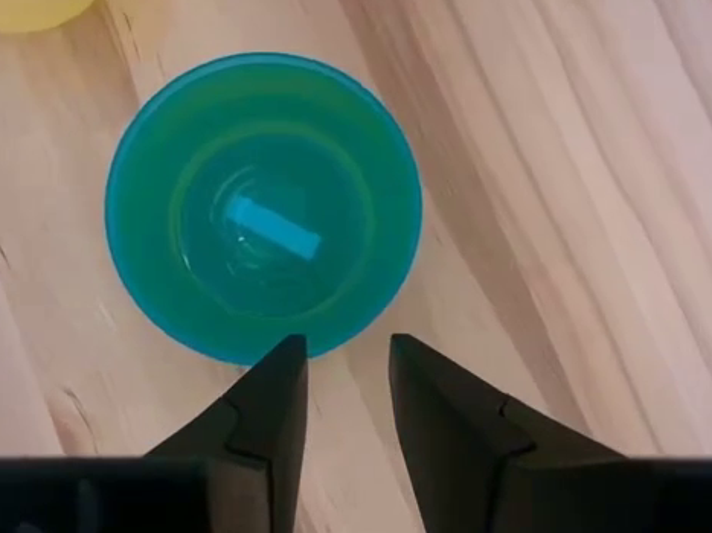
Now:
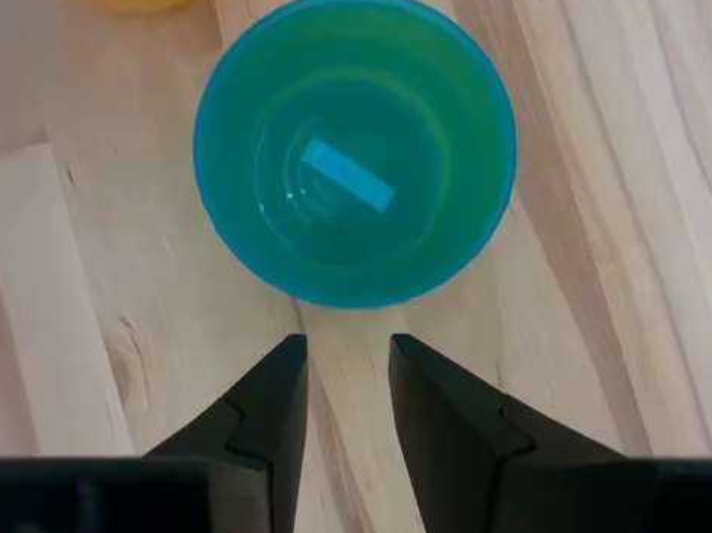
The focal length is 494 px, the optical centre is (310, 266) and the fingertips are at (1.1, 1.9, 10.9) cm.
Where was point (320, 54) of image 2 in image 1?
[230, 114]
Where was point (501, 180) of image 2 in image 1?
[413, 225]
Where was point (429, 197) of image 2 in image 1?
[356, 240]
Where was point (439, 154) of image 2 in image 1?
[361, 198]
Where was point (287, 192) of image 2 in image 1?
[215, 250]
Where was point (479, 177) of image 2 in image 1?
[396, 220]
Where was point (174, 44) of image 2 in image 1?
[93, 114]
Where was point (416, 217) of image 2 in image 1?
[346, 260]
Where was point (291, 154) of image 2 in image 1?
[215, 212]
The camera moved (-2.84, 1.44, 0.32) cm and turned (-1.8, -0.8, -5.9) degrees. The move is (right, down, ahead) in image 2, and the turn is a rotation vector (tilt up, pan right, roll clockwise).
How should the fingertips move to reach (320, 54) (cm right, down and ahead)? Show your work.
Same point in image 1: (230, 114)
Lens distortion: small
Corrected for the turn = (230, 114) rotated by (1.8, 0.8, 5.9) degrees = (253, 90)
Shift in x = 253 − 320 = -67 px
Pixels from centre = 253 − 310 = -57 px
Depth = (focal length × move right − pixels from centre × move ahead) ÷ shift = (494 × (-2.84) − (-57) × 0.32) ÷ (-67) = (-1402.96 − (-18.24)) ÷ (-67) = -1384.72 ÷ (-67) = 20.7 cm
Right of the camera = (x − centre x) × depth ÷ focal length = (320 − 310) × 20.7 ÷ 494 = 0.4 cm
Down from the camera = (y − centre y) × depth ÷ focal length = (54 − 266) × 20.7 ÷ 494 = -8.9 cm
From the fingertips = (right, down, depth) − fingertips = (0.4, -8.9, 20.7) − (1.1, 1.9, 10.9) = (-0.7, -10.8, 9.8) cm
Would the fingertips close on that exact spot? no
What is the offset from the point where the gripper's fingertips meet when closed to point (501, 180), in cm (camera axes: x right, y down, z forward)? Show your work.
Same point in image 1: (413, 225)
Lens distortion: small
Corrected for the turn = (413, 225) rotated by (1.8, 0.8, 5.9) degrees = (425, 220)
Shift in x = 425 − 501 = -76 px
Pixels from centre = 425 − 310 = 115 px
Depth = (focal length × move right − pixels from centre × move ahead) ÷ shift = (494 × (-2.84) − 115 × 0.32) ÷ (-76) = (-1402.96 − 36.8) ÷ (-76) = -1439.76 ÷ (-76) = 18.9 cm
Right of the camera = (x − centre x) × depth ÷ focal length = (501 − 310) × 18.9 ÷ 494 = 7.3 cm
Down from the camera = (y − centre y) × depth ÷ focal length = (180 − 266) × 18.9 ÷ 494 = -3.3 cm
From the fingertips = (right, down, depth) − fingertips = (7.3, -3.3, 18.9) − (1.1, 1.9, 10.9) = (6.2, -5.2, 8.0) cm
Would the fingertips close on that exact spot? no
